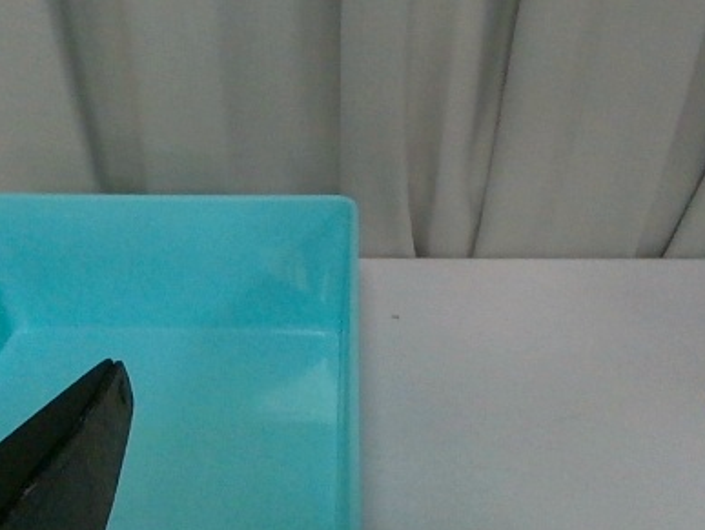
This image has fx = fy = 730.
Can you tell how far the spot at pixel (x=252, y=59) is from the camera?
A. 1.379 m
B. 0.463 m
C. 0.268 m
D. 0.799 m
B.
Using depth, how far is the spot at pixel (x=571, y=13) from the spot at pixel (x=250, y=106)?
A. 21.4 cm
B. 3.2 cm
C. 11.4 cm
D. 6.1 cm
A.
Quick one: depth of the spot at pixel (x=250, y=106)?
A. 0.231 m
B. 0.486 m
B.
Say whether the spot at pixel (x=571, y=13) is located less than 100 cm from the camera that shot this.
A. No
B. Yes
B.
